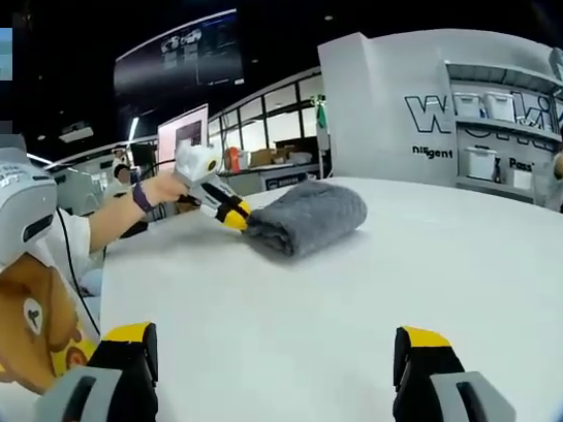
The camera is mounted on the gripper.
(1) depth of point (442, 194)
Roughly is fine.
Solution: About 65cm.
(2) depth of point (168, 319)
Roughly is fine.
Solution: About 20cm.
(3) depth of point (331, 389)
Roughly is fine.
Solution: About 11cm.
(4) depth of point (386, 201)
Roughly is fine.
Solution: About 62cm.
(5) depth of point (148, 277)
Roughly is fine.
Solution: About 30cm.
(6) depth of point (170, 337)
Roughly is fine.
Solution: About 17cm.
